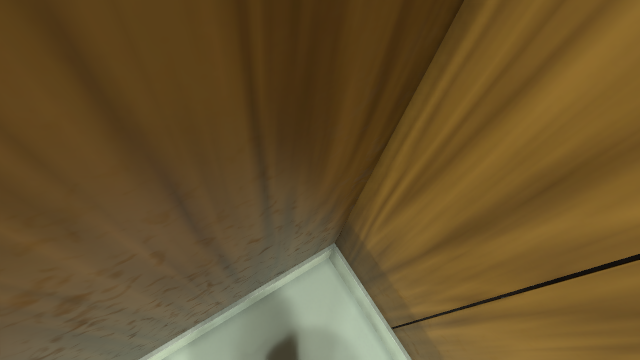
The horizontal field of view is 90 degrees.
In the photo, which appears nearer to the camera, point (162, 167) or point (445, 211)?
point (162, 167)

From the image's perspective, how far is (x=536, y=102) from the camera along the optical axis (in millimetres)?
288

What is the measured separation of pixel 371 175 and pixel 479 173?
0.751ft

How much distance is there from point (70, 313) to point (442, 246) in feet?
1.607

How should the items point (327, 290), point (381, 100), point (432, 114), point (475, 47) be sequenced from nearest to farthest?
point (475, 47), point (381, 100), point (432, 114), point (327, 290)

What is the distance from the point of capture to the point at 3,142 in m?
0.170

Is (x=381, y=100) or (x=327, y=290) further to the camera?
(x=327, y=290)

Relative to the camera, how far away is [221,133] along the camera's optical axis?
0.861ft

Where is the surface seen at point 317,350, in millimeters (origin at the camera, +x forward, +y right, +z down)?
(859, -7, 454)

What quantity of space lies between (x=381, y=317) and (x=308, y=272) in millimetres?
243

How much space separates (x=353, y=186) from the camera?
0.584 metres

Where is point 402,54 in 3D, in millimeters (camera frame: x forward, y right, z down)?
(320, 82, -125)

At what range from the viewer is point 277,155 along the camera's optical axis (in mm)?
342

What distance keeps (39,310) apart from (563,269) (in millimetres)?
535

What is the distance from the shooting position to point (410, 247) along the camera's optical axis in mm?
576

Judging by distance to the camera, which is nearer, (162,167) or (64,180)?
(64,180)

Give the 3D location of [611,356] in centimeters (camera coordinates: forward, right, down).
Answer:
(33.1, 29.9, 18.1)

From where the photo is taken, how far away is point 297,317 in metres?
0.892

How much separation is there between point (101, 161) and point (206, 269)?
1.058ft

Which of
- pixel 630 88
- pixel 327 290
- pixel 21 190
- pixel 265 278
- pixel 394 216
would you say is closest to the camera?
pixel 21 190

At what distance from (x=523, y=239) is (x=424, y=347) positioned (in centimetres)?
45.2

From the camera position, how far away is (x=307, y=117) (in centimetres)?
31.5

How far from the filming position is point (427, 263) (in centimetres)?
55.1
